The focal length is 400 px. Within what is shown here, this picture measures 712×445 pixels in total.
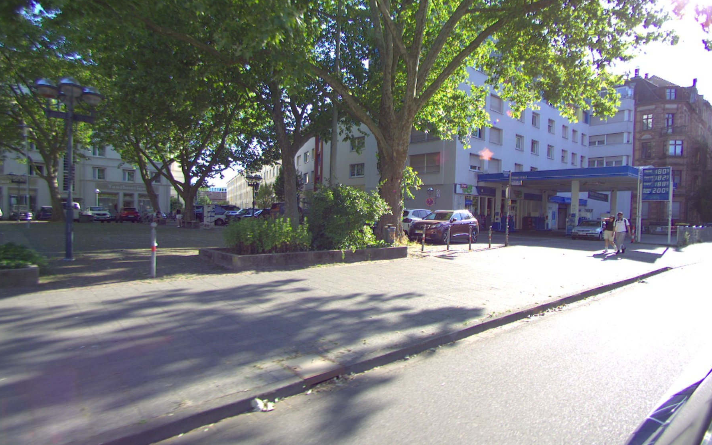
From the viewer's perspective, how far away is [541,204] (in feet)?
145

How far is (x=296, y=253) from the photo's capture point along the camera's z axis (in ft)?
31.2

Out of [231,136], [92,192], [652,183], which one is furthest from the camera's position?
[92,192]

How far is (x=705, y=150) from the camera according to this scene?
173 feet

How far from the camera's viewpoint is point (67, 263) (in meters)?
8.07

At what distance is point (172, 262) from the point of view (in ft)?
29.4

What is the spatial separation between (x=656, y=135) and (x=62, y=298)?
61336mm

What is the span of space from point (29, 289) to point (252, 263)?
3914 millimetres

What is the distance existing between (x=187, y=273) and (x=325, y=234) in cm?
386

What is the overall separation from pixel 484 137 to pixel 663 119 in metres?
29.9

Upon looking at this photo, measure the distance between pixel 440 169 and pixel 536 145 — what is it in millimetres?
16559

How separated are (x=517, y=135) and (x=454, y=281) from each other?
35.5m

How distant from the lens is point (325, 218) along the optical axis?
37.0 feet

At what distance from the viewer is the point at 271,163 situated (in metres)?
34.0

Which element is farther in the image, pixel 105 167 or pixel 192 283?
pixel 105 167

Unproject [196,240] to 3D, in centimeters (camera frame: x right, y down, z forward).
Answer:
(-589, 65, 1446)

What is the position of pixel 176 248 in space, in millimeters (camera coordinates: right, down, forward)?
(-5334, 749, 11605)

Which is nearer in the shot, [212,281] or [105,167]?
[212,281]

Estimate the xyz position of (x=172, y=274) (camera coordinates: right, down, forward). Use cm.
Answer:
(-354, 96, 749)

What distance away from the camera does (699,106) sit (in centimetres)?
5289

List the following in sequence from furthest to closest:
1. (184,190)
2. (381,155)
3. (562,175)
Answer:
(184,190) > (562,175) > (381,155)

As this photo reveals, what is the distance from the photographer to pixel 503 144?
37.6 m

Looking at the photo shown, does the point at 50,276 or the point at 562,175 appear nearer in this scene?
the point at 50,276
